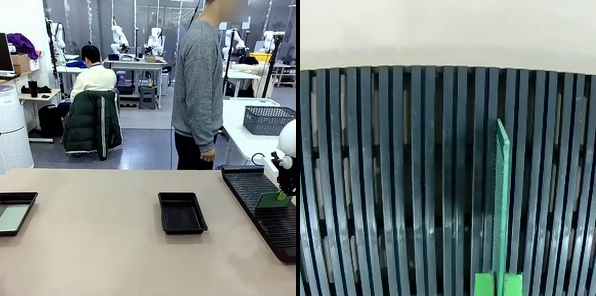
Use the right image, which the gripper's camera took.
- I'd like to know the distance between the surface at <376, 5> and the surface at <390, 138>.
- 7.6 cm
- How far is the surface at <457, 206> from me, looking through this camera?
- 19.4 cm
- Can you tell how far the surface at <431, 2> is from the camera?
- 19.5 cm
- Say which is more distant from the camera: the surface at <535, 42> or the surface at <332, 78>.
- the surface at <535, 42>
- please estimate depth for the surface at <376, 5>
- 19.3 cm
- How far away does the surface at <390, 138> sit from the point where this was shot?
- 18.7 cm
